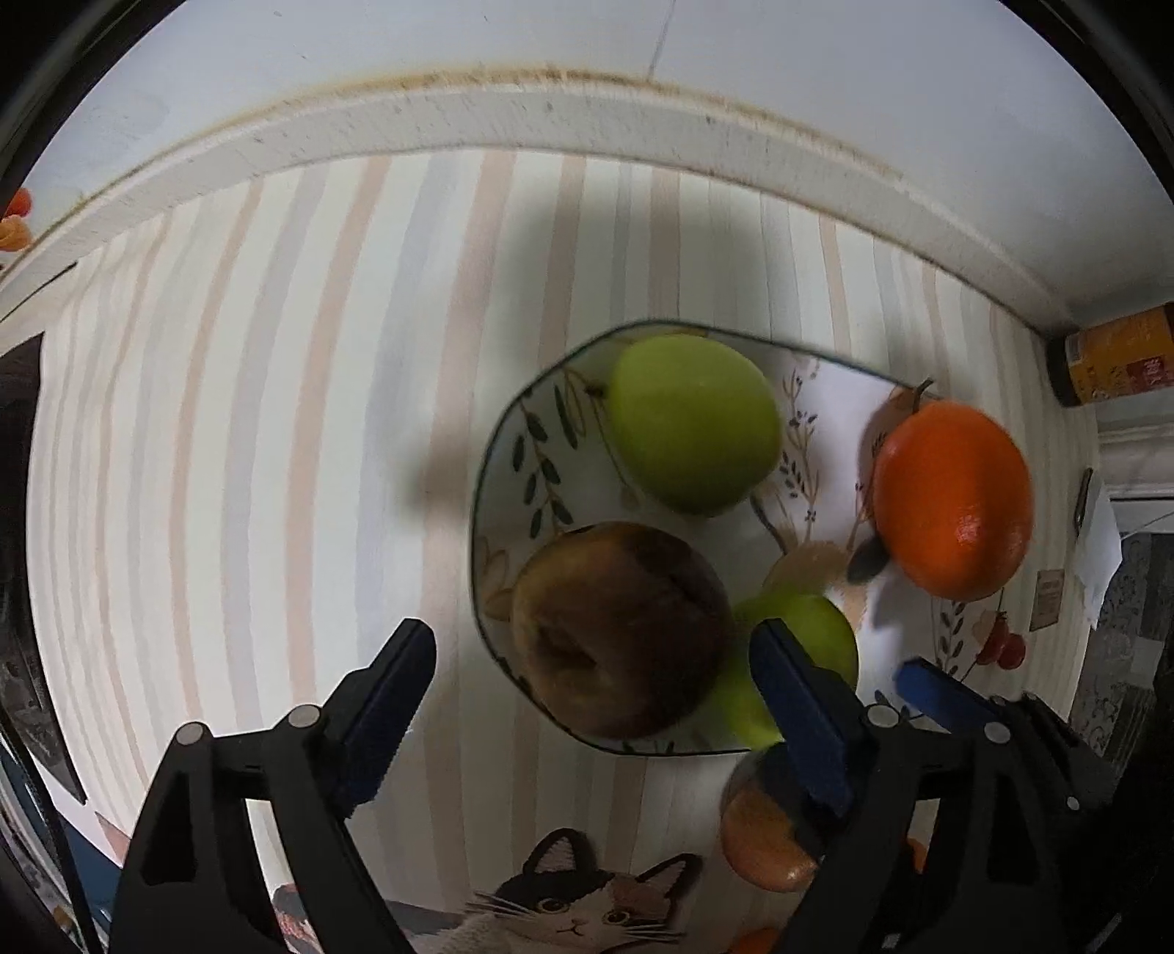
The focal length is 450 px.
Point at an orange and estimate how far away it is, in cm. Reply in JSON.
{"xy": [952, 481], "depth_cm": 12.2}
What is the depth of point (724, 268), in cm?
18.0
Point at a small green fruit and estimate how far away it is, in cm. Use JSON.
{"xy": [690, 409], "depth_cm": 11.7}
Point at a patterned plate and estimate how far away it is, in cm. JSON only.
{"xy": [552, 475], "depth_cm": 15.5}
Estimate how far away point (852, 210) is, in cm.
18.2
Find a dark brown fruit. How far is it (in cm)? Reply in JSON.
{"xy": [621, 621], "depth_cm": 10.2}
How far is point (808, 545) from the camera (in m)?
0.174
